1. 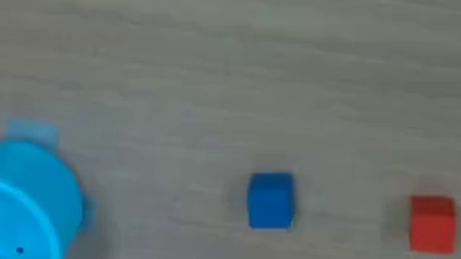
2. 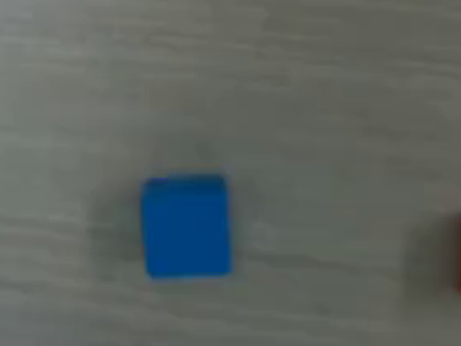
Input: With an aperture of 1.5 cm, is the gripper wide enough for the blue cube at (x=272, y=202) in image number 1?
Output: No
